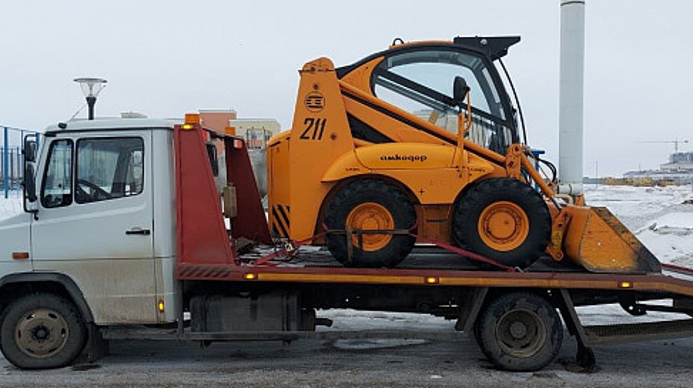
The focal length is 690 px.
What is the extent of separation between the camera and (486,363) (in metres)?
7.31

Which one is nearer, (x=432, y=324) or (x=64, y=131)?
(x=64, y=131)

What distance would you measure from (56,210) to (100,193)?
47cm

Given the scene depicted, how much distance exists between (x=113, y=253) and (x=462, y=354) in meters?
3.90

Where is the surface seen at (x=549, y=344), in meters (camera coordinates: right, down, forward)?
(2.06, 1.53, 6.95)

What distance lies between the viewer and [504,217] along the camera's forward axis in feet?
22.9

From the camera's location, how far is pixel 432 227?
7257 millimetres

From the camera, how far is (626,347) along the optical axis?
8.10m

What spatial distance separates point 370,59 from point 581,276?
320 centimetres

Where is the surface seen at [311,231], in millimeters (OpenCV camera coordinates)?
(-364, 395, 7266)

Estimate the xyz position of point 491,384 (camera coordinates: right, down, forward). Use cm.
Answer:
(139, 183, 660)

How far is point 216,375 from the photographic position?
6.98 meters

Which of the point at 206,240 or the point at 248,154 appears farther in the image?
the point at 248,154

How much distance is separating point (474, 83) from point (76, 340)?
5004 millimetres

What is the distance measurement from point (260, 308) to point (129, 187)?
1800 millimetres

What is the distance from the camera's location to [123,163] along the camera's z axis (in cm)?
703

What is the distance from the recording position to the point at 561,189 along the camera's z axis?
975cm

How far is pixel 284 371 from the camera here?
710cm

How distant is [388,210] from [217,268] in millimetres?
1804

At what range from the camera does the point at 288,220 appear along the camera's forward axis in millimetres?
7543
